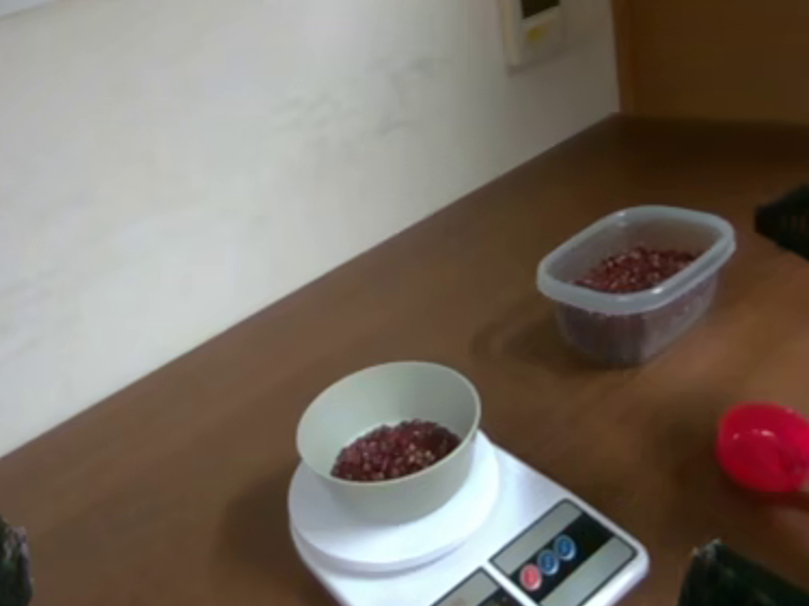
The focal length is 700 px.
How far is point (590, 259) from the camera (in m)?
0.630
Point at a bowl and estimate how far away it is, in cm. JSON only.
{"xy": [391, 393], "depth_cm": 50.4}
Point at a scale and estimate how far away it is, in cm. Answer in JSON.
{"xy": [477, 585], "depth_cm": 40.7}
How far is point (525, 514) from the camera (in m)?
0.441
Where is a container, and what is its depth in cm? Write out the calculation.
Position in the image: (620, 326)
Edge pixels: (561, 331), (724, 223)
Size in pixels = √((724 - 561)² + (331 - 223)²) = 196 px
True size ≈ 16.7 cm
Depth = focal length · true size / size in pixels = 700 · 16.7 / 196 = 59.6 cm
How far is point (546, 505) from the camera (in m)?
0.444
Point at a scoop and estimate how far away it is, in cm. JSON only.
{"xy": [775, 449], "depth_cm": 43.6}
